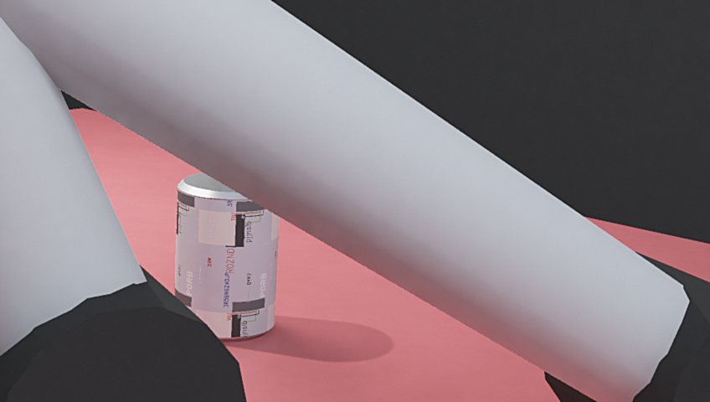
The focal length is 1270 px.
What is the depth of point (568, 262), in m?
0.565
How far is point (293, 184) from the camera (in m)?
0.499
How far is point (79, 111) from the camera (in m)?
1.790
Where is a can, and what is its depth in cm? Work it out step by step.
Pixel: (226, 259)
Edge pixels: (176, 256), (277, 259)
Span in the image = √((277 − 176)² + (259 − 256)²) = 101 px
Physical span ≈ 7.2 cm
Depth = focal length × physical span / span in the image = 1270 × 7.2 / 101 = 90.5 cm
